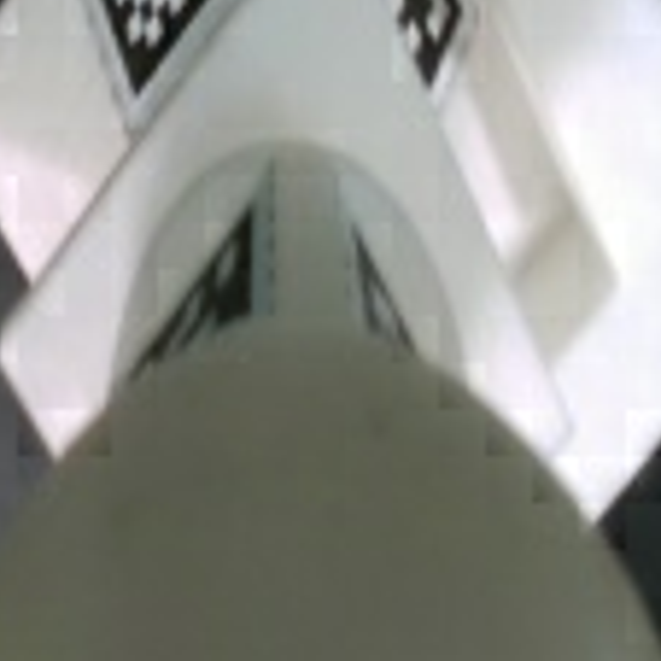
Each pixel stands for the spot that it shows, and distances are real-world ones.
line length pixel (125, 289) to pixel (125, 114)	1.6 in
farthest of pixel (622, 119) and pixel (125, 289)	Pixel (622, 119)
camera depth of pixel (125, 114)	6.0 in
